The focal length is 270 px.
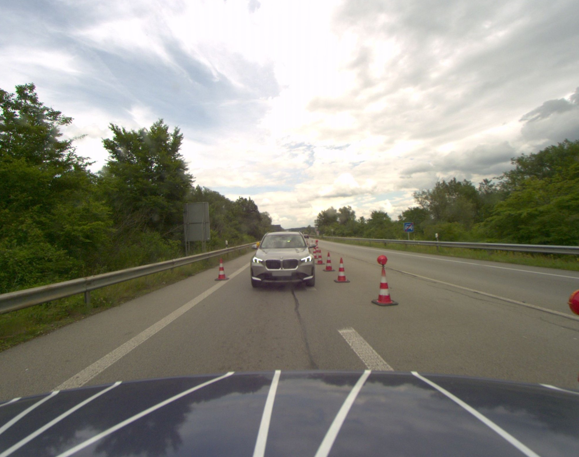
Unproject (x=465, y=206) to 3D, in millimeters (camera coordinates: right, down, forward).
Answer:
(28699, -3579, 44922)

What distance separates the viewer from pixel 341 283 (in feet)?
27.0

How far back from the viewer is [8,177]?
7.02 meters

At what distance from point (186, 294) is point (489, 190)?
77.2 m

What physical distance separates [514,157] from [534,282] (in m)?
81.5

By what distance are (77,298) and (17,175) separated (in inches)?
177

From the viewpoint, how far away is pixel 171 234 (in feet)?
56.4

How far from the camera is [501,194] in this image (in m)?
54.3

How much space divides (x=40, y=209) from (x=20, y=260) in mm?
2760

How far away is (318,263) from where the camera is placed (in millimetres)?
12832

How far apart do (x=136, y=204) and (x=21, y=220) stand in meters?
7.59

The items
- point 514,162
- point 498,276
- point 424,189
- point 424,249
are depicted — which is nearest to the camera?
point 498,276

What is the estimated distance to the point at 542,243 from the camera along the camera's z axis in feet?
49.8

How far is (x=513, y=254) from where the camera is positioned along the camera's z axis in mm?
14362

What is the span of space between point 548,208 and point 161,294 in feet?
63.6

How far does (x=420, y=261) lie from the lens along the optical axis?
14.1 metres

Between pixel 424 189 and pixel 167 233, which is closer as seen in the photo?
pixel 167 233

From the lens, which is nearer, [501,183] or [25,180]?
[25,180]

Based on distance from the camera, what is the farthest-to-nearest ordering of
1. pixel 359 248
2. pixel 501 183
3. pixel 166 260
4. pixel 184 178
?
1. pixel 501 183
2. pixel 359 248
3. pixel 184 178
4. pixel 166 260

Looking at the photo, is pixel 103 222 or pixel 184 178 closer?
pixel 103 222

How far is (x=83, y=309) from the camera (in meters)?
5.41

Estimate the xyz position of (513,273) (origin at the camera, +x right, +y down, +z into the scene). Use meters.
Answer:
(7.97, 1.62, 9.79)

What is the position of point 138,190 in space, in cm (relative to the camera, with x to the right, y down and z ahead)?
(-865, -216, 1486)
